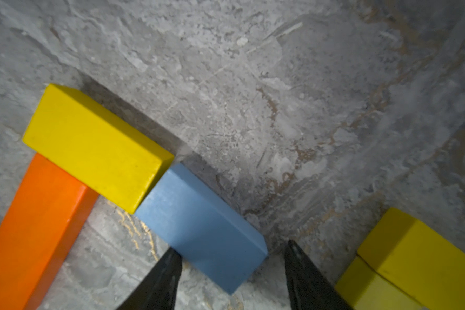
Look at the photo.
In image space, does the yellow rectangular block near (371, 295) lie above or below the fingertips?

below

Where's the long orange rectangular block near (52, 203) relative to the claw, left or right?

left

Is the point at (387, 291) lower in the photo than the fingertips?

yes

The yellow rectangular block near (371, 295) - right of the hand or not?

yes

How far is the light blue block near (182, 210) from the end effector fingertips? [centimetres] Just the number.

4

